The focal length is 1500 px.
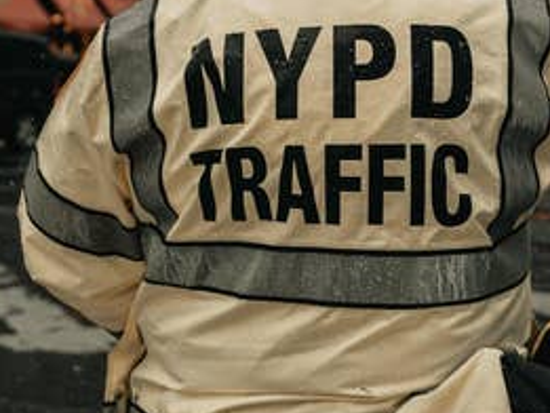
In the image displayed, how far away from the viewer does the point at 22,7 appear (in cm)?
4176

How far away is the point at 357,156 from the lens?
196 centimetres

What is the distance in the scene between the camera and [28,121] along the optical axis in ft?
74.4

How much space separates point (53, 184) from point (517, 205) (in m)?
0.66

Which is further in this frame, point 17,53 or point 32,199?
point 17,53

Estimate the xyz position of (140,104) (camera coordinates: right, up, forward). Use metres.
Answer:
(-0.19, 0.14, 2.09)

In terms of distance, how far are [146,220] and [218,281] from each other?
8.0 inches

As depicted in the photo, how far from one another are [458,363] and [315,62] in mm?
444

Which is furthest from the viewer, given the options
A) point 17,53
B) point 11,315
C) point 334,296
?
point 17,53

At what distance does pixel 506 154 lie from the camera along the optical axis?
2058mm

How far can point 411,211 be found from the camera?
1.97 metres

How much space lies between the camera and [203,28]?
6.76 feet

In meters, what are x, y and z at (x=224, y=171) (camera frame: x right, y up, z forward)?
(-0.07, 0.05, 2.03)

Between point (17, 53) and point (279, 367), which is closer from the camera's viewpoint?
point (279, 367)

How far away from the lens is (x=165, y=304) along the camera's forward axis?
2120 millimetres

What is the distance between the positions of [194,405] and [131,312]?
24 cm

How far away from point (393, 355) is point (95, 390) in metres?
4.50

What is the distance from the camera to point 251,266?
6.59ft

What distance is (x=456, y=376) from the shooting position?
1914 mm

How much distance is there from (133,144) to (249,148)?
19 cm

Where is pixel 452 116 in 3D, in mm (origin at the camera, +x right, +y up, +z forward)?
(235, 119, 1987)

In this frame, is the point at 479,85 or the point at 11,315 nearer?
the point at 479,85

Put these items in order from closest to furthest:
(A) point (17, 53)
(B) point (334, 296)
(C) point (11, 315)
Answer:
1. (B) point (334, 296)
2. (C) point (11, 315)
3. (A) point (17, 53)
